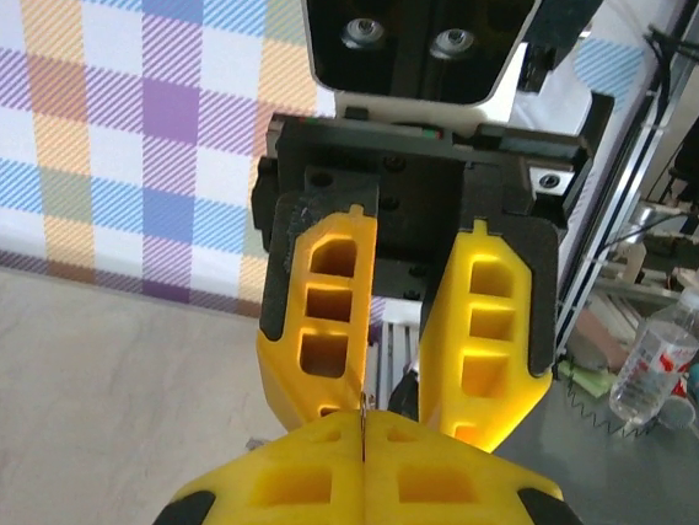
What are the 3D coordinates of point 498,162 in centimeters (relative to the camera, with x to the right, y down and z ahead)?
(4.1, -2.7, 13.0)

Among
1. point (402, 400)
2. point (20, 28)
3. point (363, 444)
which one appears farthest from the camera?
point (20, 28)

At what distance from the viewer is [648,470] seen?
65.9cm

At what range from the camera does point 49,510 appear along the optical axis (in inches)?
18.57

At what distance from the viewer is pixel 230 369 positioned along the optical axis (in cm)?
69.1

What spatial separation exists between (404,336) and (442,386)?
2.439 feet

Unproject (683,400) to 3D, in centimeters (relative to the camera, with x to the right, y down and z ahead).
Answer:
(51.9, 21.4, 73.4)

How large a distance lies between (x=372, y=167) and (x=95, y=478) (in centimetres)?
52.9

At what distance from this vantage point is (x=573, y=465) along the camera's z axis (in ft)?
2.106

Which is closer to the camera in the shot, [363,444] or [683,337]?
[363,444]

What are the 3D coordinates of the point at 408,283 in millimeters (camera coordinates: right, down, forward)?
(21, 7, 168)

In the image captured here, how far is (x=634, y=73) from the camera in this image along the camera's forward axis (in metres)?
0.654

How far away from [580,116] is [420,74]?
34.5 centimetres

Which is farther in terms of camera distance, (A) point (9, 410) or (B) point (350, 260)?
(A) point (9, 410)

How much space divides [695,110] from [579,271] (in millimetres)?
3341

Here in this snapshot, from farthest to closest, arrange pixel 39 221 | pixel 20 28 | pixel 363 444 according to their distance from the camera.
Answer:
pixel 39 221 → pixel 20 28 → pixel 363 444

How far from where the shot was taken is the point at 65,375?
2.051 feet

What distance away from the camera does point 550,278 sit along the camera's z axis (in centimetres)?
11.6

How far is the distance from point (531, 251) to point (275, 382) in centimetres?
6.9

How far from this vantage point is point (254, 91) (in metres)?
0.715

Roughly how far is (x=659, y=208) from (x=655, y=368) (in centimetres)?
23.6

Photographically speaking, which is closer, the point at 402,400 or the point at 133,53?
the point at 402,400

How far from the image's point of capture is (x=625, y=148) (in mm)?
680
